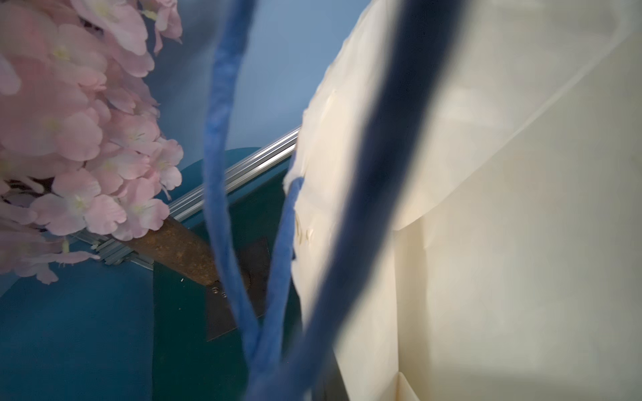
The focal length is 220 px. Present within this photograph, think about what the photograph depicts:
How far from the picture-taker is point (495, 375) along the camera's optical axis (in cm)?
17.6

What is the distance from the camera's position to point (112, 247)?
1.475ft

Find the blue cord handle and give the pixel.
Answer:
(217,156)

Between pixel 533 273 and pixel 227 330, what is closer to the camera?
pixel 533 273

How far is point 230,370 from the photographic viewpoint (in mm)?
341

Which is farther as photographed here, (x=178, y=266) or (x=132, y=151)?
(x=178, y=266)

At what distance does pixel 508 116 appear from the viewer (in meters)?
0.120

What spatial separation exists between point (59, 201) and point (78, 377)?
0.354m

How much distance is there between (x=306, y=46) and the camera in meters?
0.393

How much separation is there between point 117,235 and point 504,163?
28.0cm

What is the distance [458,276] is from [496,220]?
5.2 cm

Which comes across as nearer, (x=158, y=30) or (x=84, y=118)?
(x=84, y=118)

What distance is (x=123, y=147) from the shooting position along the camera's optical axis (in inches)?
6.32

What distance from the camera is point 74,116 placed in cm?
13.0

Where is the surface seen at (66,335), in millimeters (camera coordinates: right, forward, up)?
(-379, 336, -173)

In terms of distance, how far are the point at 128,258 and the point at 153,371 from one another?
0.764 feet

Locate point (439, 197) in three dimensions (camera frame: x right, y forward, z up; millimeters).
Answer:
(90, 164, 10)

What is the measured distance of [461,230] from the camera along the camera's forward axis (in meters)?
0.183
